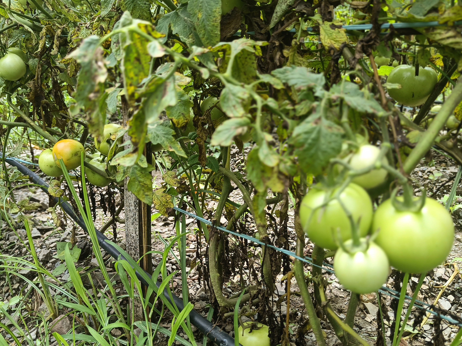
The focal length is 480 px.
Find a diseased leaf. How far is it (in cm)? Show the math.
Position in the image: (91, 85)
Opposite edges: (89, 36), (94, 135)
Size in the image = sqrt((94 - 89)^2 + (135 - 36)^2) = 99 px
Real size: about 8.6 cm
Distance = focal length * real size / size in the image = 480 * 8.6 / 99 = 41.7 cm
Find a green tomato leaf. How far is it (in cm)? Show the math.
Position in the image: (316, 143)
Opposite edges: (311, 172), (320, 116)
Size in the image = sqrt((320 - 311)^2 + (172 - 116)^2) = 57 px
Real size: about 4.7 cm
Distance = focal length * real size / size in the image = 480 * 4.7 / 57 = 39.6 cm
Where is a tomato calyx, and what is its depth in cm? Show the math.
Position in the image: (408, 199)
Opposite edges: (391, 199), (425, 200)
Size in the image = sqrt((425 - 391)^2 + (200 - 199)^2) = 34 px
Real size: about 2.7 cm
Distance = focal length * real size / size in the image = 480 * 2.7 / 34 = 38.1 cm
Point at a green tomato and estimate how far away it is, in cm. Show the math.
Position in the image: (415, 235)
Opposite edges: (372, 227), (453, 243)
Size in the image = sqrt((453 - 372)^2 + (243 - 227)^2) = 83 px
Real size: about 6.5 cm
Distance = focal length * real size / size in the image = 480 * 6.5 / 83 = 37.6 cm
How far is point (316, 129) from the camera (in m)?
0.398
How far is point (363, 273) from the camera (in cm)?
37.2
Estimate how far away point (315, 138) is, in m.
0.396
